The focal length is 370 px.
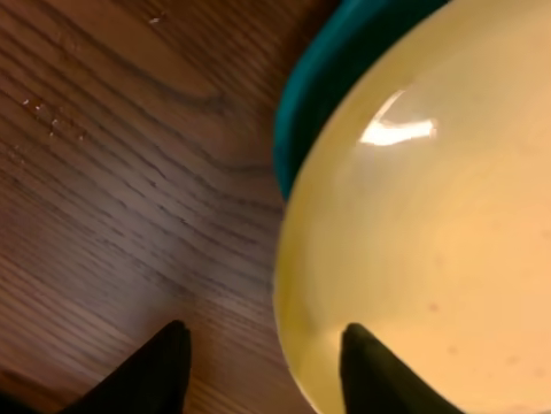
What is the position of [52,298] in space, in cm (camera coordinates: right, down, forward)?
(-10.4, 4.2, 16.9)

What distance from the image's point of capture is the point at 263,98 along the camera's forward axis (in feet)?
0.434

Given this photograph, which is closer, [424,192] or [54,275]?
[424,192]

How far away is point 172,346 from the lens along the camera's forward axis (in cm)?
7.8

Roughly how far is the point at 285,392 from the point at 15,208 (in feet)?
0.499

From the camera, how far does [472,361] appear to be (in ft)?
0.507

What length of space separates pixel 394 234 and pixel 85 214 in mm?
122

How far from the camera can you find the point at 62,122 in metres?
0.137

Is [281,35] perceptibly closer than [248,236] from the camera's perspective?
Yes

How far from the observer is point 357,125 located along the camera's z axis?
114 mm

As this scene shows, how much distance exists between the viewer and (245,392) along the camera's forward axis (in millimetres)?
190

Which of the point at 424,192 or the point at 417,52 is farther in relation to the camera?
the point at 424,192

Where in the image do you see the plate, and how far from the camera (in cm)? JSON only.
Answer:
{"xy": [471, 207], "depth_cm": 13.0}

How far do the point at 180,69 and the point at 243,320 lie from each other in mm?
110

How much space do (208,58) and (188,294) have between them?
0.100 m

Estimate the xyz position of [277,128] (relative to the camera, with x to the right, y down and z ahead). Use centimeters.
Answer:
(0.0, -2.5, 12.0)

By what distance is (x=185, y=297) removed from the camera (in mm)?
167

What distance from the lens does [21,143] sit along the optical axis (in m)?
0.140
